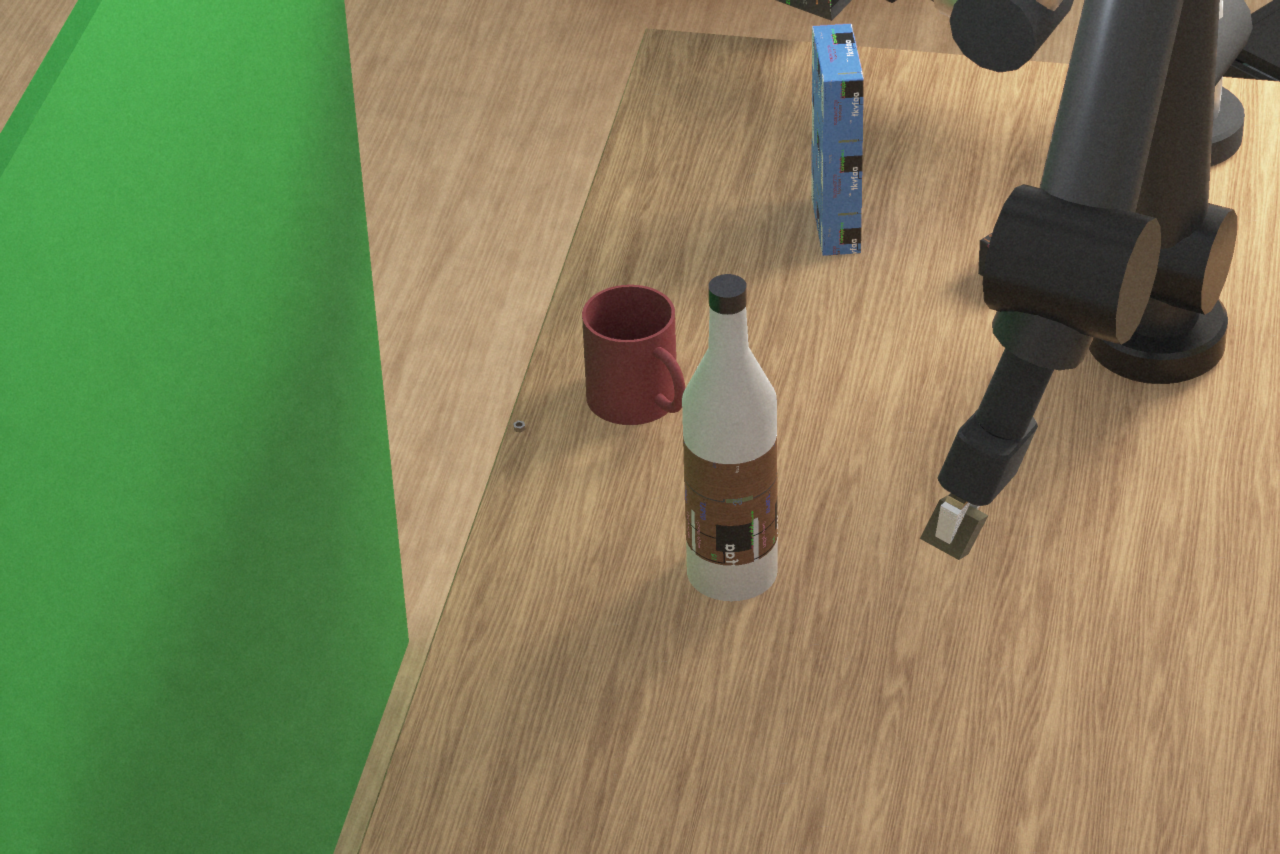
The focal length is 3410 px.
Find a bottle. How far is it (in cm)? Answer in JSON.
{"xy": [730, 458], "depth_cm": 272.5}
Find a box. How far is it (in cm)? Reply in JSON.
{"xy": [837, 138], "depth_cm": 309.7}
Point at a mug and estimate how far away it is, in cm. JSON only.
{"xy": [631, 355], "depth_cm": 295.2}
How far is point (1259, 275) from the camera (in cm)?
314.0
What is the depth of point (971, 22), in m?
3.218
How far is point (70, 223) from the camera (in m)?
2.790
